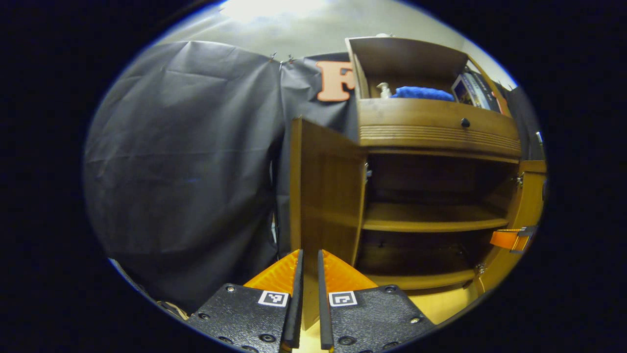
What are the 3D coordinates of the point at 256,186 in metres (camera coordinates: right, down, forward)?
(-0.218, 0.035, 0.572)

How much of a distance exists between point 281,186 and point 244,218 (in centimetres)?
22.7

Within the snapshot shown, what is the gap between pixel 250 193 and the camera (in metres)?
0.551

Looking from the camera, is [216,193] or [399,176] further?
[399,176]

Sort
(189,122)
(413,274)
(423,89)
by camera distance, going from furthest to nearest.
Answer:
(413,274), (189,122), (423,89)

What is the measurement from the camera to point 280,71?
75.0 centimetres

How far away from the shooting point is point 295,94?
734 mm

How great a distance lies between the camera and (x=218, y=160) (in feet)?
1.493

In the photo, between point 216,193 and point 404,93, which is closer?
point 404,93

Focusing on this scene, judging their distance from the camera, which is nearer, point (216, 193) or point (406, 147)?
point (406, 147)

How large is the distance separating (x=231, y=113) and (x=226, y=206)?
387 millimetres

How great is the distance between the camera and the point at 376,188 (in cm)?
65.2

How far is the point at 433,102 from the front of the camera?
0.264 meters

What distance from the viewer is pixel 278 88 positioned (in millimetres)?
706

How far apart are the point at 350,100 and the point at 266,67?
0.516 metres

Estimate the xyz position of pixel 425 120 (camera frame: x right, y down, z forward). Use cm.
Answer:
(26.9, -15.6, 28.3)

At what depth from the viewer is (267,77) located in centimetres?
64.1

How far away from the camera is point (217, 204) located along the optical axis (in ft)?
1.474

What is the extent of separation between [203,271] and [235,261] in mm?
157

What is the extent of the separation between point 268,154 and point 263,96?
33.0cm

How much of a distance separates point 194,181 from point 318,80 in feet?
2.765

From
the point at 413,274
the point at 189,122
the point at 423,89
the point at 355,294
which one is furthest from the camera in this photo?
the point at 413,274

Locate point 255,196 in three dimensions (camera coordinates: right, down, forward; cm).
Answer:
(-22.3, 8.1, 57.6)
